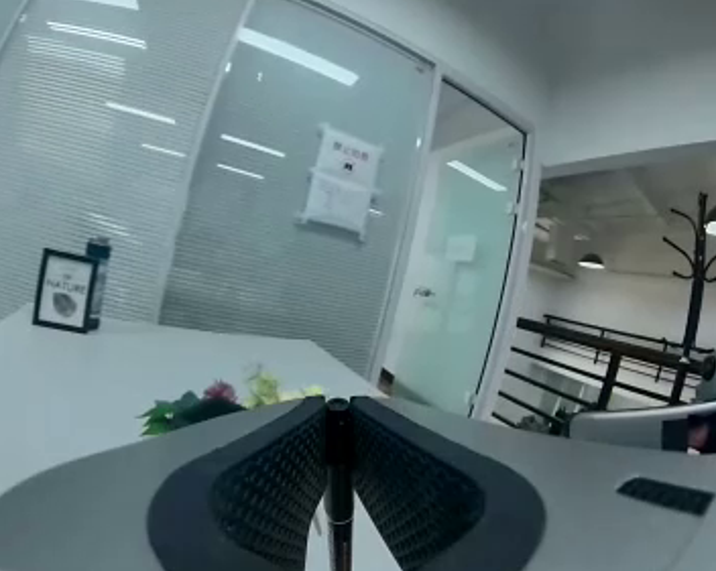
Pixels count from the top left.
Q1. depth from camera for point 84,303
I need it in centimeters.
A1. 63.3 centimeters from the camera.

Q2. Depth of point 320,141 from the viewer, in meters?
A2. Estimated at 1.325 meters.

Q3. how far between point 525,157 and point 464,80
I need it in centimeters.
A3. Around 75.9 centimeters, point to point.

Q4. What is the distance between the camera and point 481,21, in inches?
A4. Maybe 65.3 inches.

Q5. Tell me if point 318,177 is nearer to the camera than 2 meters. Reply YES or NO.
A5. YES

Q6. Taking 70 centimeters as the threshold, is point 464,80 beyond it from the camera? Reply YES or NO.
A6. YES

